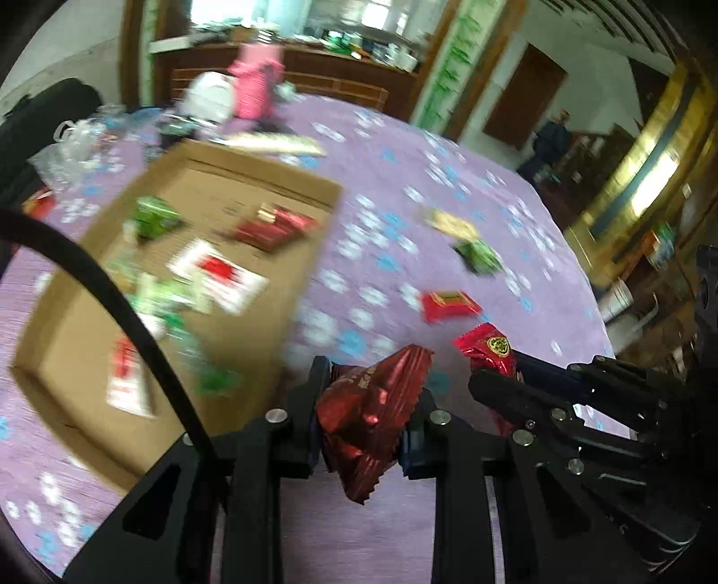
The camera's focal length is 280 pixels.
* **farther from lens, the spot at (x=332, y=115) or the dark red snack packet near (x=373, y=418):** the spot at (x=332, y=115)
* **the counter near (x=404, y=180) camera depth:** 38cm
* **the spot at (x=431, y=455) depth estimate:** 7cm
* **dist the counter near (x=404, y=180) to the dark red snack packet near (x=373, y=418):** 38cm
